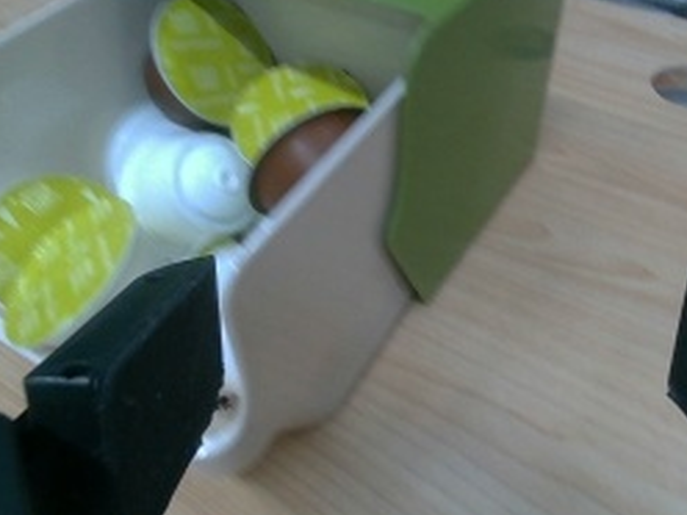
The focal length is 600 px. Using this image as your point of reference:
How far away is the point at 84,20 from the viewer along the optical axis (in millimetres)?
226

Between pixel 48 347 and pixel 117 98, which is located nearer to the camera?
pixel 48 347

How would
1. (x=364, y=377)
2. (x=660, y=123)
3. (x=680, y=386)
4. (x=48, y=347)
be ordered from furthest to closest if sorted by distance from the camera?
(x=660, y=123), (x=364, y=377), (x=48, y=347), (x=680, y=386)

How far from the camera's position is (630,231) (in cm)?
27.9

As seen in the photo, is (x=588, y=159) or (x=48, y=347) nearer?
(x=48, y=347)

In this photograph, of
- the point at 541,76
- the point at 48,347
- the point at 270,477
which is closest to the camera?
the point at 48,347

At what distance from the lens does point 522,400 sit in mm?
225

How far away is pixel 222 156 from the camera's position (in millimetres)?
222

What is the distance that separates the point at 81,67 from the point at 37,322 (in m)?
0.105

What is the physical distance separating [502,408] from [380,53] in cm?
14.1

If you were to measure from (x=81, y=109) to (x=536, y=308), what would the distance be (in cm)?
19.9

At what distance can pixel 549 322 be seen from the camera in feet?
0.815

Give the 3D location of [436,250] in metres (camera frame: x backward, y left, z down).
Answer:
(-0.240, -0.038, -0.003)

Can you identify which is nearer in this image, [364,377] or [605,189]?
[364,377]

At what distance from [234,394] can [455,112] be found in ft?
0.375

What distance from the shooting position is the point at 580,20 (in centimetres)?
42.3

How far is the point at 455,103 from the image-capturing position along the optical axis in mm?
197

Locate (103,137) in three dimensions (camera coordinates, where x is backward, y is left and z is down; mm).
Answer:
(-249, 95, -48)

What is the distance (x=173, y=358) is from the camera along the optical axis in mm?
80

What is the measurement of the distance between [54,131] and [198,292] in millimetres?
176

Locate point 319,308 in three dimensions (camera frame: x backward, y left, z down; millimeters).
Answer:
(-180, 7, 15)

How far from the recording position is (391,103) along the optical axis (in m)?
0.162

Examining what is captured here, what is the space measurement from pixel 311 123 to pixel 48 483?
14.2cm
